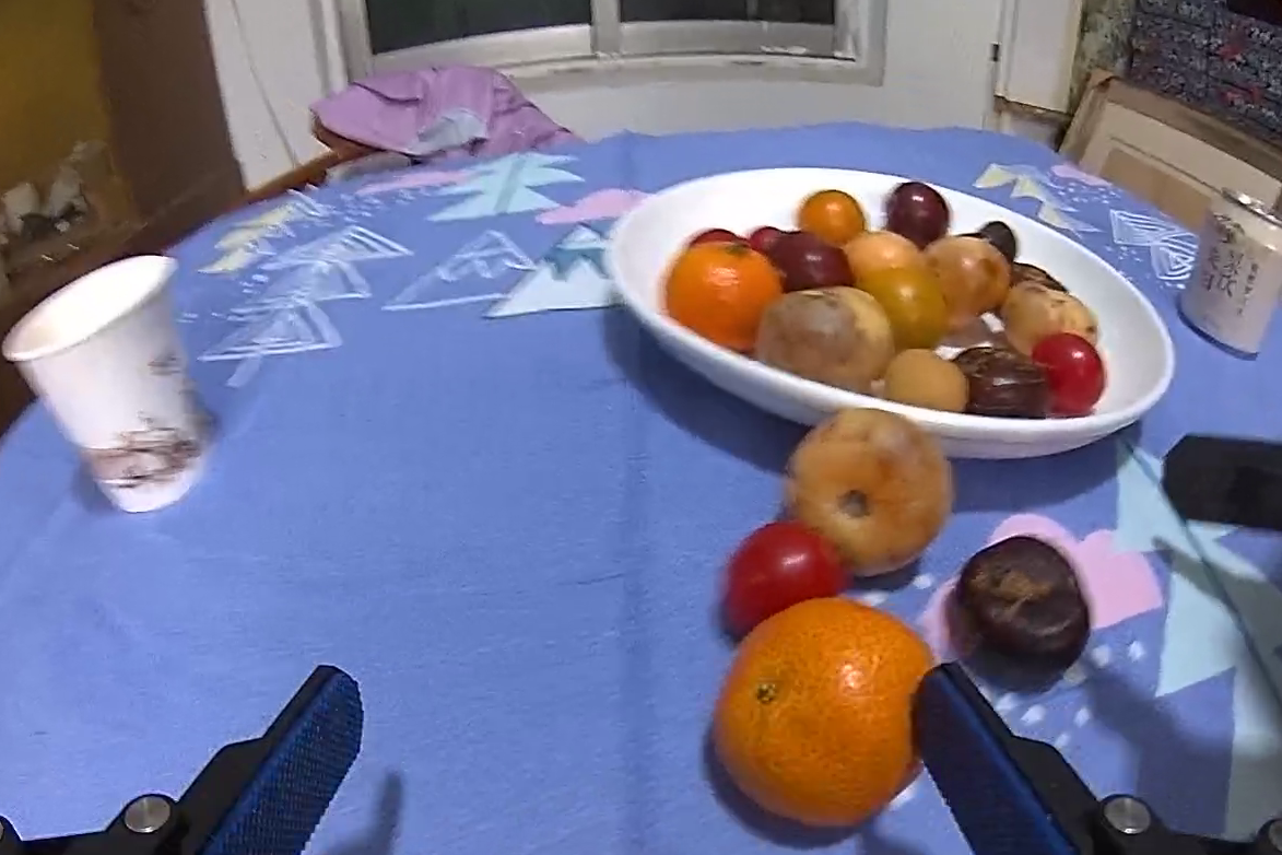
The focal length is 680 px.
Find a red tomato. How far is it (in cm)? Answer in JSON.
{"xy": [780, 573], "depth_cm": 15.5}
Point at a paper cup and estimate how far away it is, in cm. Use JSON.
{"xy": [119, 390], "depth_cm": 18.5}
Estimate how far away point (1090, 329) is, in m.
0.22
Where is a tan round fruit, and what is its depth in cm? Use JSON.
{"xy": [868, 489], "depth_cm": 16.4}
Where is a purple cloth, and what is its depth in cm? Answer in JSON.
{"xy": [436, 106], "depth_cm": 92.1}
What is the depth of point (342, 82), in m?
1.15
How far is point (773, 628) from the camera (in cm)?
12.9
